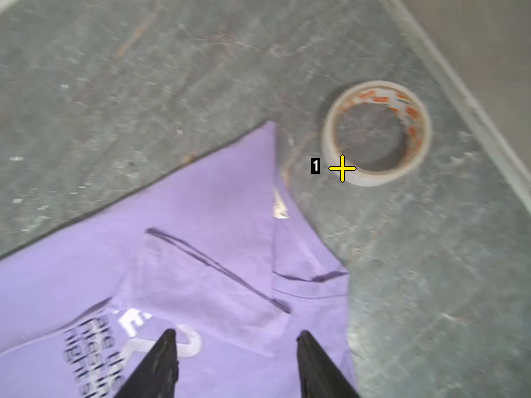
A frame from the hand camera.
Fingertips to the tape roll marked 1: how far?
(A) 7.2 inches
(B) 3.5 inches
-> (A) 7.2 inches
